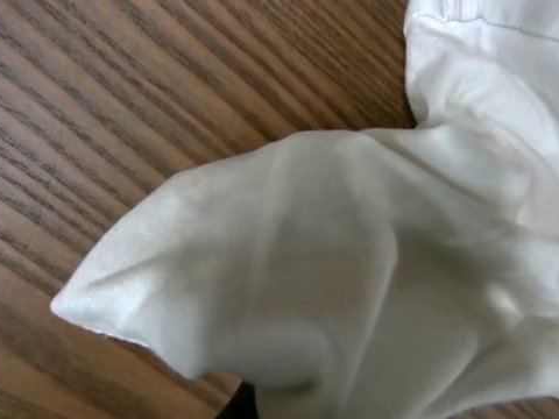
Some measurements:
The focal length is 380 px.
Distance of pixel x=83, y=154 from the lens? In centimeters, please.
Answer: 10.9 cm.
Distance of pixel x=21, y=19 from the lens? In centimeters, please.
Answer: 9.7 cm.
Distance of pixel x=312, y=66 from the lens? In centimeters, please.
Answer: 10.5 cm.
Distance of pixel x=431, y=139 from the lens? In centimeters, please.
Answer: 10.6 cm.
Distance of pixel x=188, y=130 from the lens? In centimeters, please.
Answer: 10.9 cm.
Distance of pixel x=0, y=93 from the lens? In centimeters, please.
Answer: 10.3 cm.
